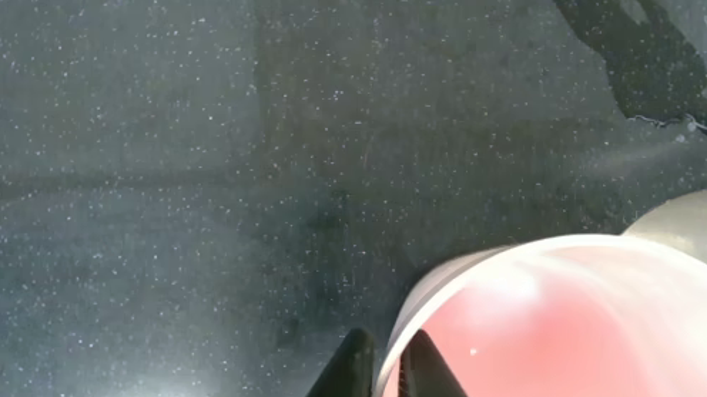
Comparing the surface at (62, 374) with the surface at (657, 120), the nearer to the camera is the surface at (62, 374).
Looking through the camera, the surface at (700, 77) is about 19.0 cm away.
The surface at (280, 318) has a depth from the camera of 15.6 cm.
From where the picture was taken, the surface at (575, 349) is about 12.1 cm away.
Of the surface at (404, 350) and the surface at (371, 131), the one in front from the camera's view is the surface at (404, 350).
